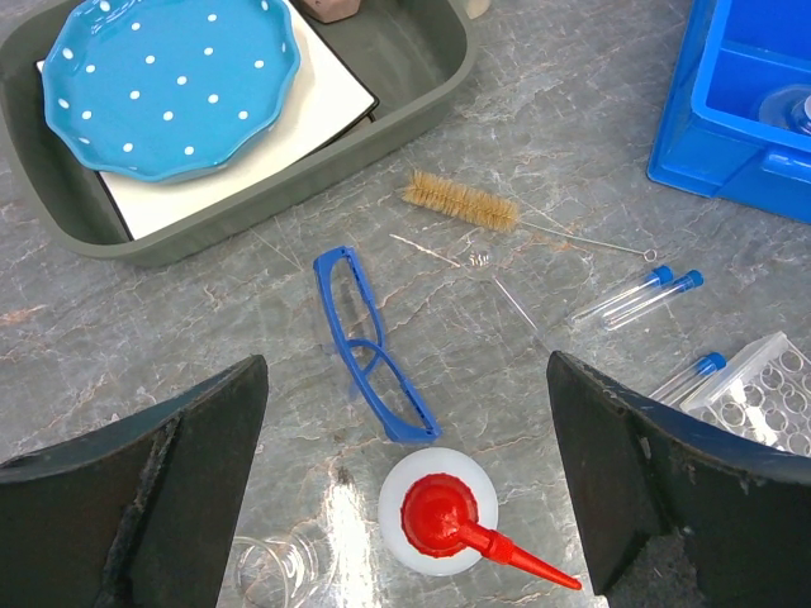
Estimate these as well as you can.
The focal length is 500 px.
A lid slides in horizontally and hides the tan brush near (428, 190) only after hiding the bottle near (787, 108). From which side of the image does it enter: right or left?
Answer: right
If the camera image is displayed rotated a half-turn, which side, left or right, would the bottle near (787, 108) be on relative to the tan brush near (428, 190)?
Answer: left
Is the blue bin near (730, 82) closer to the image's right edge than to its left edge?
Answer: yes
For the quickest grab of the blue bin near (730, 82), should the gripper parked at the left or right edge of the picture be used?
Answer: right
